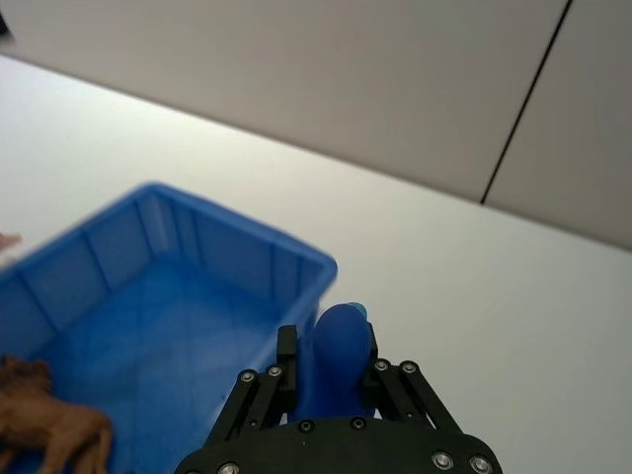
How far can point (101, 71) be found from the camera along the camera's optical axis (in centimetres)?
62.3

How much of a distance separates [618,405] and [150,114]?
0.617 meters

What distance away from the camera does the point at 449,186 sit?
1.554ft

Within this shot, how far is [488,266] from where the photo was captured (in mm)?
389

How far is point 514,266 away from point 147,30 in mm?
564

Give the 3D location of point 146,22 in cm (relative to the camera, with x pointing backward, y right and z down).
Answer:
(-53.7, -23.1, -30.0)

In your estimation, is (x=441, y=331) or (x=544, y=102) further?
(x=544, y=102)

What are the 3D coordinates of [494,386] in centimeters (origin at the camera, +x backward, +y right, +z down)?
(-29.3, 13.8, 11.3)

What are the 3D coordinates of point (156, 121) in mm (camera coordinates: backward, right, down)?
(-546, -220, -163)

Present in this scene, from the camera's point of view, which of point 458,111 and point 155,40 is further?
point 155,40

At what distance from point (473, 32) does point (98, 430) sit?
1.452 feet

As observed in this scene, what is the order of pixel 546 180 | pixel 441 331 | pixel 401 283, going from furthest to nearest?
pixel 546 180 → pixel 401 283 → pixel 441 331

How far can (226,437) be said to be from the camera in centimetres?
11.8

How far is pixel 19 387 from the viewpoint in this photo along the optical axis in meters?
0.231

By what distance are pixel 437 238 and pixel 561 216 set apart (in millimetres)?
147

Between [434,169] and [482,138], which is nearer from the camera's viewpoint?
[482,138]

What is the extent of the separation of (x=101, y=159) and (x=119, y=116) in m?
0.106

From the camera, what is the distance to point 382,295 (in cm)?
35.3

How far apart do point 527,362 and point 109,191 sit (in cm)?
45.1

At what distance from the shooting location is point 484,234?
1.391ft

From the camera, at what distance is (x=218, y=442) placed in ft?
0.376

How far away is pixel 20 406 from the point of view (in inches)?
8.80

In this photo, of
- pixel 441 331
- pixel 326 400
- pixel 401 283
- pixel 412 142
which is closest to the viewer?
pixel 326 400
